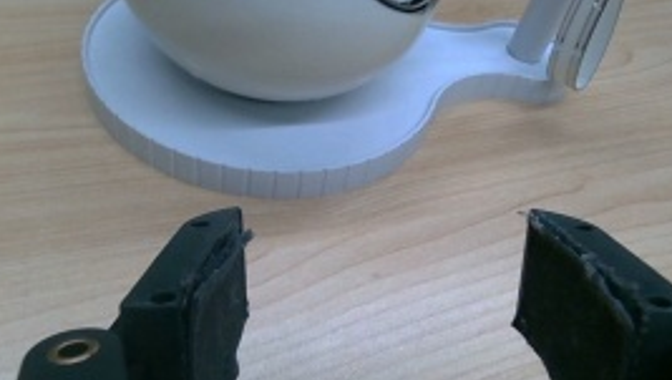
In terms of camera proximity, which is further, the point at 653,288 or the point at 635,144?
the point at 635,144

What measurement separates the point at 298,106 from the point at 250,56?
5.2 centimetres

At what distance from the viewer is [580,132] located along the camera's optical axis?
0.292 m

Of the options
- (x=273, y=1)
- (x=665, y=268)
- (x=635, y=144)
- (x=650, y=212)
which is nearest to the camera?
(x=273, y=1)

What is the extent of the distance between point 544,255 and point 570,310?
1.2cm

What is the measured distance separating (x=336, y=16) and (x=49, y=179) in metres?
0.125

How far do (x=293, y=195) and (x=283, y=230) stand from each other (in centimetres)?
1.8

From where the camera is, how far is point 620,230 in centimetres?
24.7

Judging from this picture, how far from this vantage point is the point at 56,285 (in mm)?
180

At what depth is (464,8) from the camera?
14.26 inches

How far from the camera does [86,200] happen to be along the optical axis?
206 mm

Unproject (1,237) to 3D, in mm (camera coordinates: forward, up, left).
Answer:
(188, -17, 117)

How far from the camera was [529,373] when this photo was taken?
0.619 ft

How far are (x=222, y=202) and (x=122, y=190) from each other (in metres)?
0.039

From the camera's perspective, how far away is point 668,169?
284 mm

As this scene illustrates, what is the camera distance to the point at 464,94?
0.288m

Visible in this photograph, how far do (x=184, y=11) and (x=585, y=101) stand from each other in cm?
22.9

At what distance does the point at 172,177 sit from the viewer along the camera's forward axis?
0.726ft

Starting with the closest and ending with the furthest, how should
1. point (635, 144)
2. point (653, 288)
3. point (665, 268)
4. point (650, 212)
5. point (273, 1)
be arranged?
point (653, 288) → point (273, 1) → point (665, 268) → point (650, 212) → point (635, 144)

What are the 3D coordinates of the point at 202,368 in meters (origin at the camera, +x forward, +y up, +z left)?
(0.075, -0.025, 0.019)

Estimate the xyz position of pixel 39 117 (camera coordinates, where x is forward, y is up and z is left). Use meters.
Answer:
(0.231, 0.031, 0.125)

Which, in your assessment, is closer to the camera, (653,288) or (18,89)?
(653,288)

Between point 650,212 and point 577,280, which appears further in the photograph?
point 650,212
